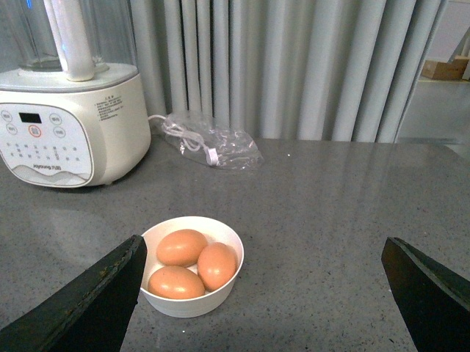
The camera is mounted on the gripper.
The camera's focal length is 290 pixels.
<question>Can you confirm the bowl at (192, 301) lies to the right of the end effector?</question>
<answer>No.</answer>
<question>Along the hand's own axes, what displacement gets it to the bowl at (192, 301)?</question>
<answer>Left 4.6 cm / down 15.4 cm / forward 9.4 cm.</answer>
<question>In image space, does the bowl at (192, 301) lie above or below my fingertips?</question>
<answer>Below.</answer>
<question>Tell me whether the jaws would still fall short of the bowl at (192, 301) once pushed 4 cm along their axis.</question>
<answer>Yes.</answer>
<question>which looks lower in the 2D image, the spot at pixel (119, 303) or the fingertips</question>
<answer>The spot at pixel (119, 303).</answer>
